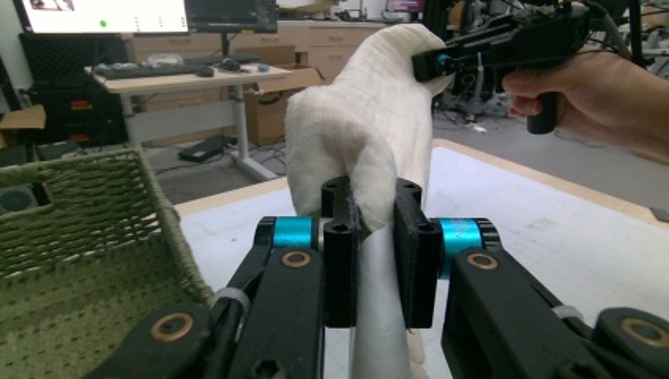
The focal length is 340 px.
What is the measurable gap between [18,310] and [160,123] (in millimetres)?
1633

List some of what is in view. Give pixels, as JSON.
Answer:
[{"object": "cloth", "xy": [379, 149]}]

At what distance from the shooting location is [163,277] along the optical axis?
353 millimetres

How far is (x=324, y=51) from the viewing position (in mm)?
2802

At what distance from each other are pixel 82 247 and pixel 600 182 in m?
2.600

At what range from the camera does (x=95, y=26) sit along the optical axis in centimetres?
137.7

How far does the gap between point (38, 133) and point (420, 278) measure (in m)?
2.728

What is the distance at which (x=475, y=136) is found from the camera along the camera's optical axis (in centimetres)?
284.6

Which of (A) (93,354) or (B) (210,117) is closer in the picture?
(A) (93,354)

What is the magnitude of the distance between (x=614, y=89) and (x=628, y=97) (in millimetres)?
13

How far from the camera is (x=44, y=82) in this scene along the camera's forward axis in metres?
2.252

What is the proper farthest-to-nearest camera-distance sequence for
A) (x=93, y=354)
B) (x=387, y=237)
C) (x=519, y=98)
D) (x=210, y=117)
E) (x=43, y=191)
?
(x=210, y=117), (x=43, y=191), (x=519, y=98), (x=93, y=354), (x=387, y=237)

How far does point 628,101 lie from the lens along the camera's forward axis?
0.881ft

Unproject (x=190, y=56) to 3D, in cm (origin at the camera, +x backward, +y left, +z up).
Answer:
(-192.2, 80.9, 74.7)

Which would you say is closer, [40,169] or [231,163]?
[40,169]

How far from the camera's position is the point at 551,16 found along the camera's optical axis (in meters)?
0.259

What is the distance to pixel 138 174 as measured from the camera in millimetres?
372

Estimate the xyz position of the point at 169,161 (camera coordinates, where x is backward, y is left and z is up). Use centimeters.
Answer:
(-221.5, 106.4, 17.1)
